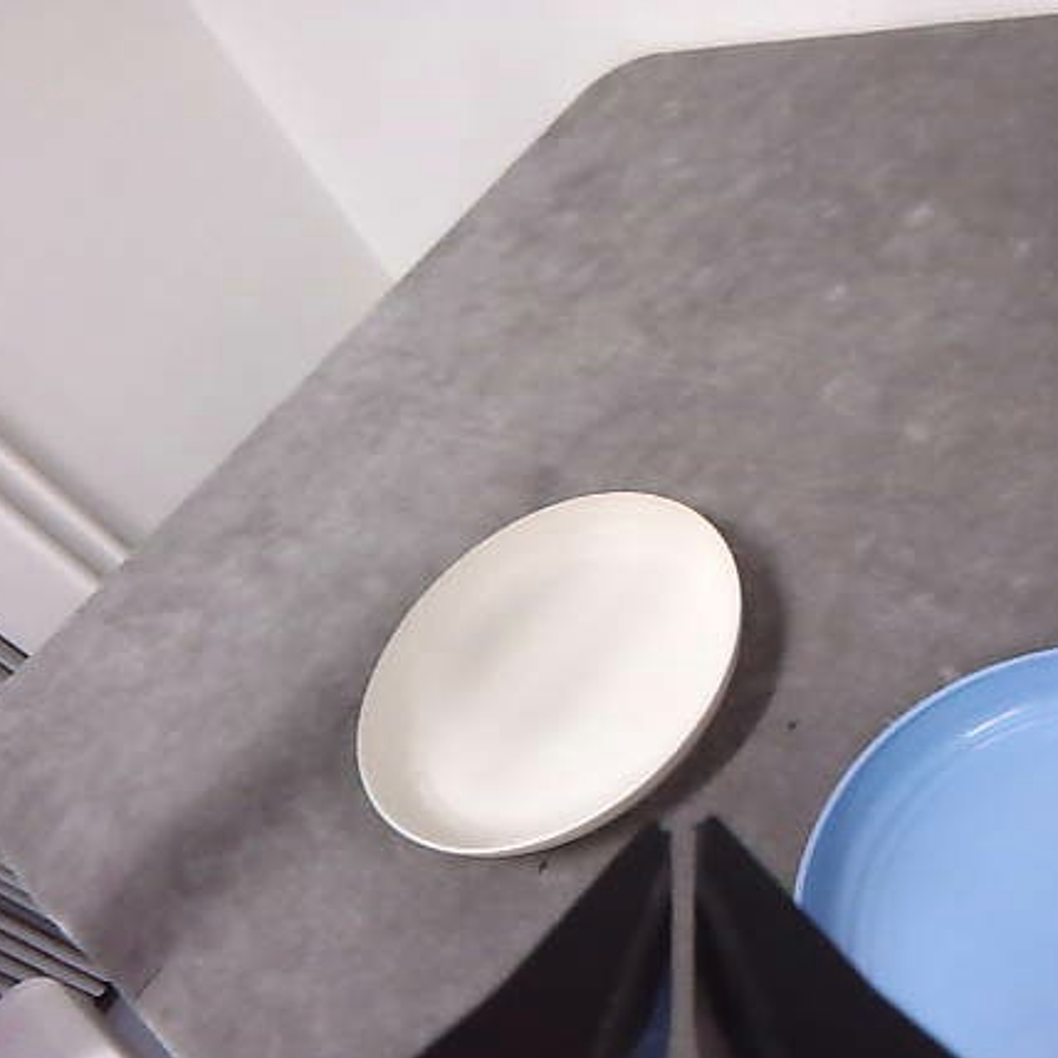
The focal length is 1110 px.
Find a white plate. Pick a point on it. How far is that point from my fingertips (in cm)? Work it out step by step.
Where the fingertips would meet: pixel (686, 857), depth ~ 12.3 cm
White plate: pixel (562, 666), depth ~ 53.6 cm
Forward = object depth - fingertip depth = 53.6 - 12.3 = 41.3 cm
Right of the fingertips ~ -5.6 cm
Down from the fingertips ~ 0.7 cm
Distance = sqrt(forward**2 + right**2 + down**2) = sqrt(41.3**2 + (-5.6)**2 + 0.7**2) = 41.7 cm
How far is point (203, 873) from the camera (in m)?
0.55
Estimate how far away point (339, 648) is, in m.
0.62
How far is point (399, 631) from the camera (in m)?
0.57
